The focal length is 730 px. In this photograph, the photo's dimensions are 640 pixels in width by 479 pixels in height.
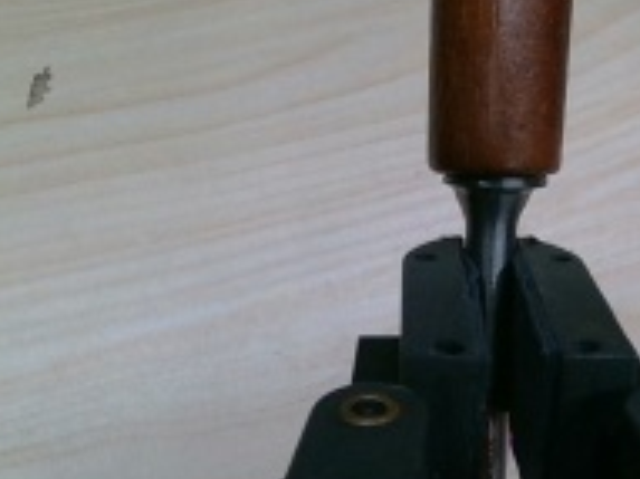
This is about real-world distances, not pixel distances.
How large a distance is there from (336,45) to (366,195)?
60 millimetres

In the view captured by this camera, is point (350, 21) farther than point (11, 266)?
Yes

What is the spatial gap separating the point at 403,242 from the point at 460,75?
0.13 m

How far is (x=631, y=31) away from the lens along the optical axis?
0.851 ft

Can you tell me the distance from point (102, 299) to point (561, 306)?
15.4 centimetres

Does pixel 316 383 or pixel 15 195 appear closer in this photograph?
pixel 316 383

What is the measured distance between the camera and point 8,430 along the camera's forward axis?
0.20m

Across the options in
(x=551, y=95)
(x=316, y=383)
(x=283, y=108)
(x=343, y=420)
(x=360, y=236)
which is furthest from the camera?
(x=283, y=108)

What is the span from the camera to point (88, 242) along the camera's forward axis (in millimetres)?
221

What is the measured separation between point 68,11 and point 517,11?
0.665 ft

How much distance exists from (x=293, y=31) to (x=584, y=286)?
0.19 m

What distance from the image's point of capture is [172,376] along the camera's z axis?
20.2cm

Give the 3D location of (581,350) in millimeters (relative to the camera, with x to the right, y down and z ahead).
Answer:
(30, 13, 80)

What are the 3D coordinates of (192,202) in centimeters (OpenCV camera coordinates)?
(-3.7, -1.0, 22.7)

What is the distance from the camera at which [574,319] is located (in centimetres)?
8.5

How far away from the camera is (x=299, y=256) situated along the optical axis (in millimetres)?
219

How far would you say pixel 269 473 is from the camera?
189 mm

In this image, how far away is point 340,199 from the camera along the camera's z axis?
0.23 m

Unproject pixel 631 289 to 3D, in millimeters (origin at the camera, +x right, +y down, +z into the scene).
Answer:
(96, 15, 212)

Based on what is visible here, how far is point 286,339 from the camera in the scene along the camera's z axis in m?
0.21

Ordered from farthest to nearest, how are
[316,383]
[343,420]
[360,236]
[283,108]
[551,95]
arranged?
[283,108] > [360,236] > [316,383] > [551,95] > [343,420]

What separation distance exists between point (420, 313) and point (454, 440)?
16 mm
